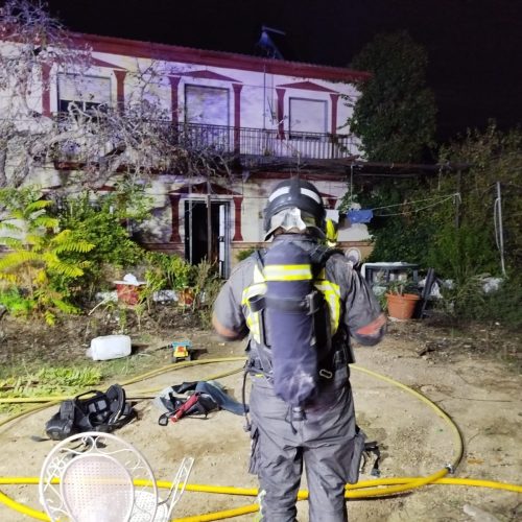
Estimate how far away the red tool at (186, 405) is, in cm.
422.3
